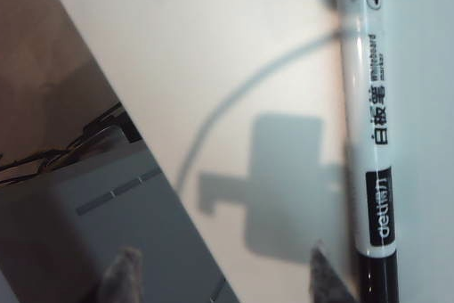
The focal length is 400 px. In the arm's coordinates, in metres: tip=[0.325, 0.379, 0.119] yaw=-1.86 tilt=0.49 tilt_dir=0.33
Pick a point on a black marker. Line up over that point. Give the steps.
Black marker: pixel (367, 112)
Spot straight below the gripper: (298, 158)
Error right in the image ~ 0.026 m
Error up in the image ~ 0.024 m
Image right, in the arm's axes = (cos(yaw), sin(yaw)) = (cos(-1.86), sin(-1.86)) = (-0.285, -0.958)
Image up, in the arm's axes = (-sin(yaw), cos(yaw)) = (0.958, -0.285)
Move = error right * image right + error up * image up = 0.026 * (-0.285, -0.958) + 0.024 * (0.958, -0.285) = (0.016, -0.032) m
Goal = tip + move = (0.325, 0.379) + (0.016, -0.032) = (0.341, 0.347) m
Distance to move = sqrt(0.016**2 + (-0.032)**2) = 0.036 m
Already lined up (within 0.02 m)? 0.036 >= 0.02, so no
